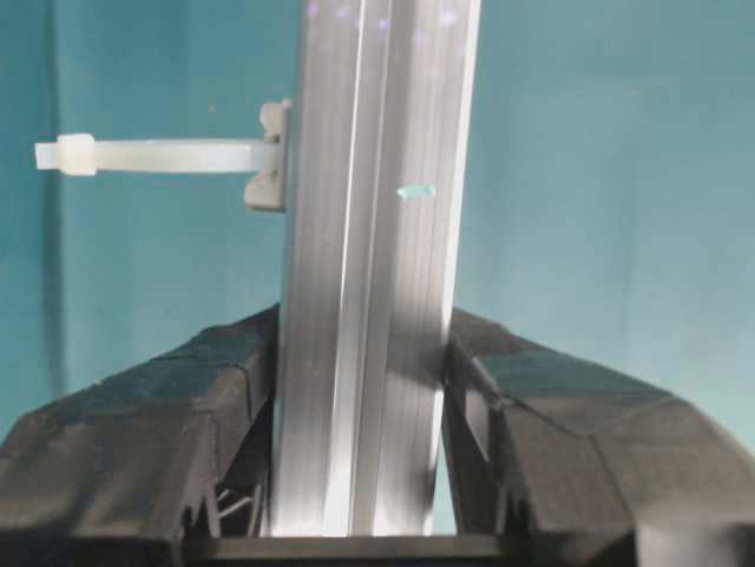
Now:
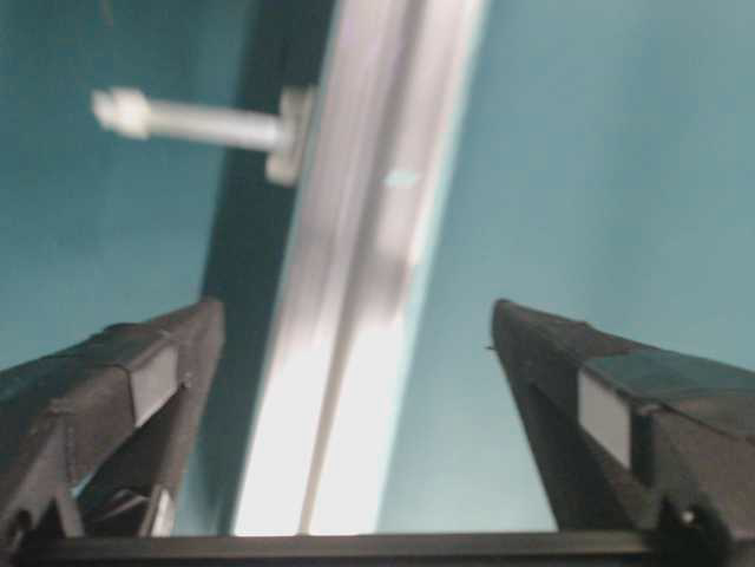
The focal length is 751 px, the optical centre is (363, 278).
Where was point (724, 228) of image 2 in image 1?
[562, 175]
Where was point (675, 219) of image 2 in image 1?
[534, 174]
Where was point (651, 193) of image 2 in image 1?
[519, 162]
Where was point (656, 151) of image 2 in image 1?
[518, 139]
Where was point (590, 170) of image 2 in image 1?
[483, 155]
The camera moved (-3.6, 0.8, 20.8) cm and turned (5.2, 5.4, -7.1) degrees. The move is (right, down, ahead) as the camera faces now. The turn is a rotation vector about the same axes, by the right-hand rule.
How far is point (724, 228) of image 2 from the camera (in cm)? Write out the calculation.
Match in image 1: (562, 175)
Lens distortion: small
Without the rotation = (562, 175) rotated by (-5.2, -5.4, 7.1) degrees = (494, 265)
Shift in x = 494 - 724 = -230 px
Pixels from centre = 494 - 363 = 131 px
Depth = (focal length · move right - pixels from centre · move ahead) / shift = (751 · (-3.6) - 131 · 20.8) / (-230) = (-2703.6 - 2724.8) / (-230) = -5428.4 / (-230) = 23.6 cm
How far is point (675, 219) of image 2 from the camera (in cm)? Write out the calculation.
Match in image 1: (534, 174)
Lens distortion: small
Without the rotation = (534, 174) rotated by (-5.2, -5.4, 7.1) degrees = (467, 261)
Shift in x = 467 - 675 = -208 px
Pixels from centre = 467 - 363 = 104 px
Depth = (focal length · move right - pixels from centre · move ahead) / shift = (751 · (-3.6) - 104 · 20.8) / (-208) = (-2703.6 - 2163.2) / (-208) = -4866.8 / (-208) = 23.4 cm
